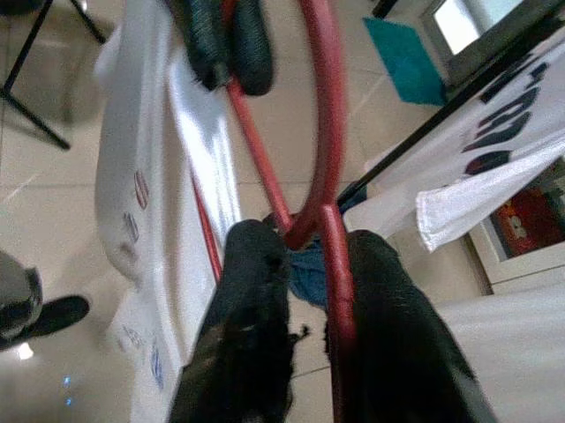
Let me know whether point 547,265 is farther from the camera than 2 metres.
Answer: Nope.
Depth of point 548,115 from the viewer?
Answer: Approximately 0.486 metres.
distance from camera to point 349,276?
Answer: Approximately 0.072 metres.
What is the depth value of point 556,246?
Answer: Approximately 1.020 metres.
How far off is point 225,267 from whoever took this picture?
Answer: Approximately 0.075 metres.
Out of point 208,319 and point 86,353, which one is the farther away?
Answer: Point 86,353.
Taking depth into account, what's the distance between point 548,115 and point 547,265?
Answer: Approximately 0.756 metres.
